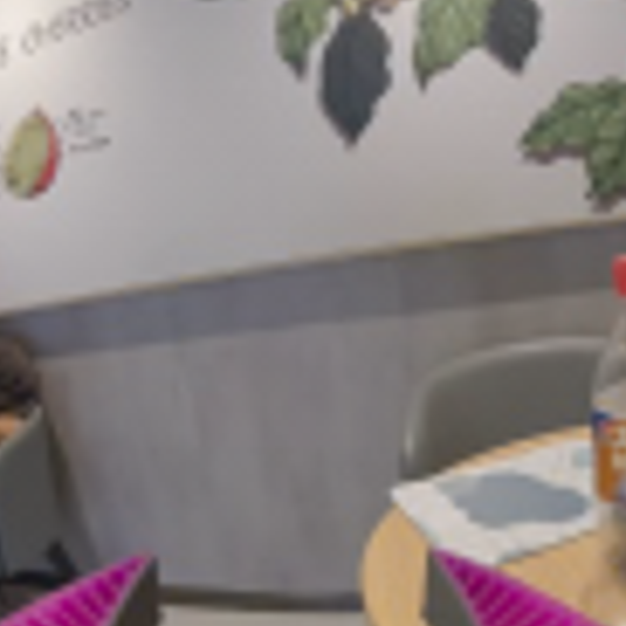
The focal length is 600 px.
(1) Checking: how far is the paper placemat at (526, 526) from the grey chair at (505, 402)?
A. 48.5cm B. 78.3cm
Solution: B.
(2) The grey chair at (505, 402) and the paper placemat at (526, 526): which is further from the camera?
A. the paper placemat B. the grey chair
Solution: B.
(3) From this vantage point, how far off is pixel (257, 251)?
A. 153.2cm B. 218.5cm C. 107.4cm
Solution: A.
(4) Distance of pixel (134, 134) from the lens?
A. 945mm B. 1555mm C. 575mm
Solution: B.
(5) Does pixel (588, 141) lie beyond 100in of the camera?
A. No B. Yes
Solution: A.
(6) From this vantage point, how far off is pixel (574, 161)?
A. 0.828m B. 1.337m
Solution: B.
